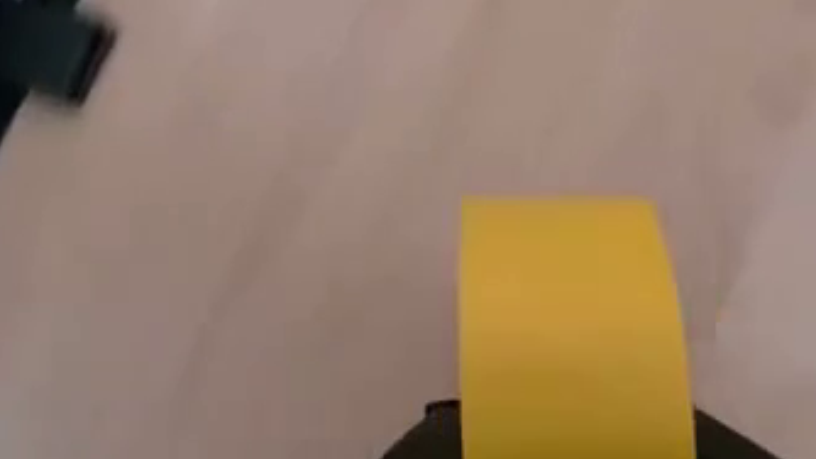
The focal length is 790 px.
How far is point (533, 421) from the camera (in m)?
0.085
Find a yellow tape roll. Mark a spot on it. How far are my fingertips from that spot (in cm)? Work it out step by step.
Where the fingertips would meet: pixel (561, 432), depth ≈ 10.9 cm
Yellow tape roll: pixel (575, 411), depth ≈ 8.5 cm
Ahead = object depth - fingertip depth = 8.5 - 10.9 = -2.4 cm
Right of the fingertips ≈ -0.1 cm
Down from the fingertips ≈ -0.6 cm
Distance = sqrt(ahead^2 + right^2 + down^2) = sqrt((-2.4)^2 + (-0.1)^2 + (-0.6)^2) = 2.5 cm
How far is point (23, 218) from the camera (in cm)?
20.0
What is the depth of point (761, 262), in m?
0.154
